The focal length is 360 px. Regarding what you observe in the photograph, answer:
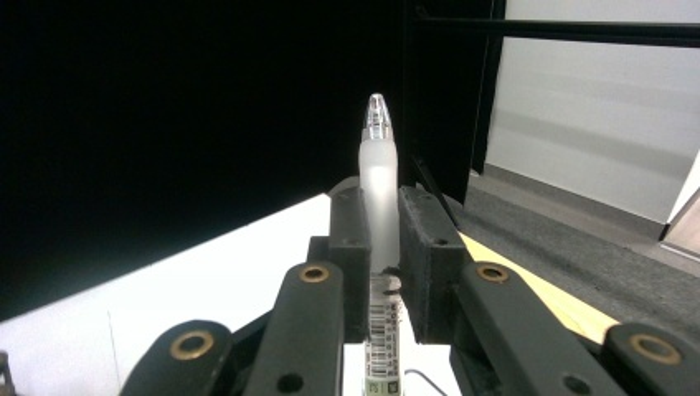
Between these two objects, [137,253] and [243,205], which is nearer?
[137,253]

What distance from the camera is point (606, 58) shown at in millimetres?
1248

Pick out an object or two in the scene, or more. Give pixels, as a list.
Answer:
- frosted white pen (380, 180)

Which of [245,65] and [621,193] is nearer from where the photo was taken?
[245,65]

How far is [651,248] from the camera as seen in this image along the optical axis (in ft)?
4.282

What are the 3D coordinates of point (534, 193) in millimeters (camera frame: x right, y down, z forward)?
(864, -16, 1673)

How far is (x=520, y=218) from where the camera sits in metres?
1.524

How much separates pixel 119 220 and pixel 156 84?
0.953 feet

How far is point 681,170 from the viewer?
3.944ft

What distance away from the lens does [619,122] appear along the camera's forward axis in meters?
1.288

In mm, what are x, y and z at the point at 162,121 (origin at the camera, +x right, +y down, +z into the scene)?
(-384, -157, 736)

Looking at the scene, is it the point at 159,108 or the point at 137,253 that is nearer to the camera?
the point at 159,108

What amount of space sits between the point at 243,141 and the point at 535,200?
1353 millimetres

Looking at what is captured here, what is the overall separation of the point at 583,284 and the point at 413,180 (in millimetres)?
703

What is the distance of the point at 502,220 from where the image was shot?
1526 mm

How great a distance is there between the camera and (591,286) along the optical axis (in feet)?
3.880

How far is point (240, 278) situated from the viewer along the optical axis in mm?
400

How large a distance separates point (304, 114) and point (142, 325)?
2.425 ft
